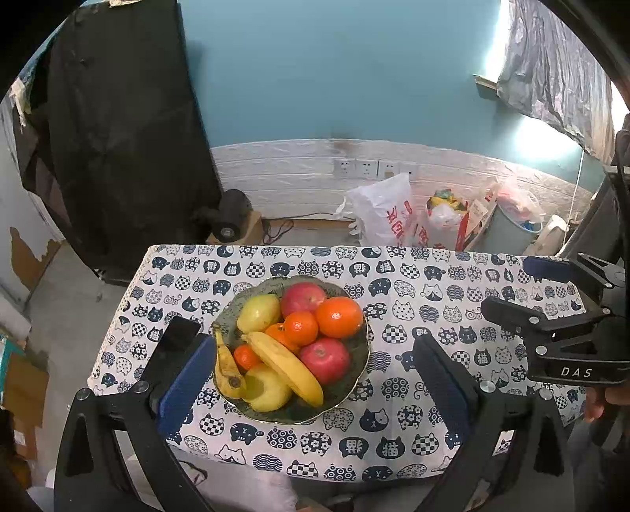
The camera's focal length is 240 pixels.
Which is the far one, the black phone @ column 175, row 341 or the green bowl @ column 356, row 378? black phone
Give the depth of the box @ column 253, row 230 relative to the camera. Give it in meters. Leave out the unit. 0.998
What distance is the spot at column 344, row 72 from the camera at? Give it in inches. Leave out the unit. 23.6
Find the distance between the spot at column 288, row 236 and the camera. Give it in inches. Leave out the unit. 42.6
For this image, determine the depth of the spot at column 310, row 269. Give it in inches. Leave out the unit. 18.2
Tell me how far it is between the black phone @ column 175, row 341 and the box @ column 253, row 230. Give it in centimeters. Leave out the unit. 68.1
